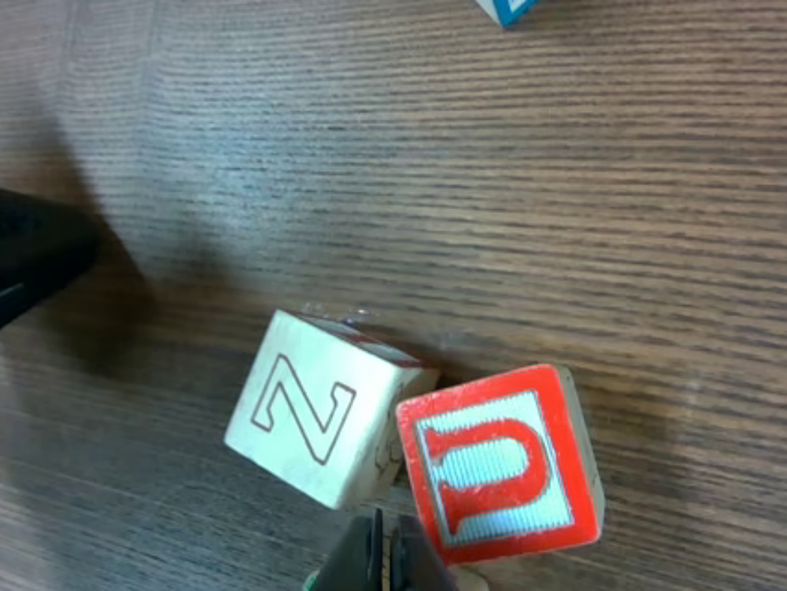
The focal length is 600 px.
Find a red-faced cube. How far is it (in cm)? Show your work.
Location: (507, 484)
Opposite edges: (480, 381), (523, 553)
Span in pixels = √((523 - 480)² + (553 - 381)²) = 177 px
Physical span ≈ 2.9 cm
Depth = focal length · physical span / span in pixels = 600 · 2.9 / 177 = 9.8 cm
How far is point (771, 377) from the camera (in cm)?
11.3
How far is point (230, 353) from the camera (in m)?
0.158
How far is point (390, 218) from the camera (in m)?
0.144
